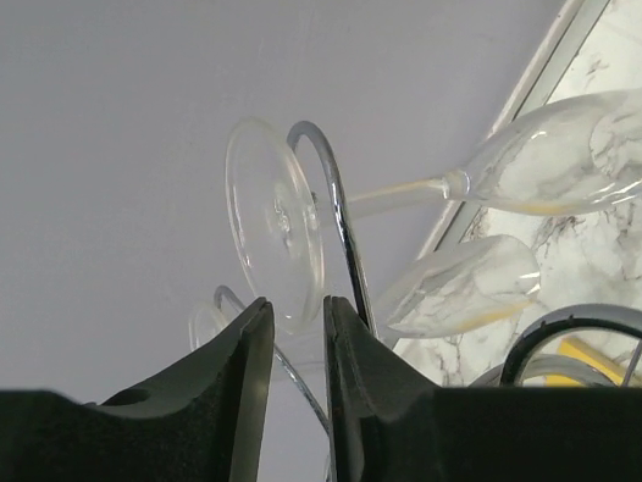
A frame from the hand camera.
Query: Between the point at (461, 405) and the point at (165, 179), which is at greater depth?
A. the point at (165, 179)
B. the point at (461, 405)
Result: A. the point at (165, 179)
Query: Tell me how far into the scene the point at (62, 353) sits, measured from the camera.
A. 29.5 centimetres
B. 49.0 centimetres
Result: B. 49.0 centimetres
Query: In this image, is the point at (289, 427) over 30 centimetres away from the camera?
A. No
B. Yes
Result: B. Yes
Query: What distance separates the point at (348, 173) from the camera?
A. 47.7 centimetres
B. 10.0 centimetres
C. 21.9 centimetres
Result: A. 47.7 centimetres
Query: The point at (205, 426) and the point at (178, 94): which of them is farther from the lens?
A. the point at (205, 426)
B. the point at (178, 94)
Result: B. the point at (178, 94)
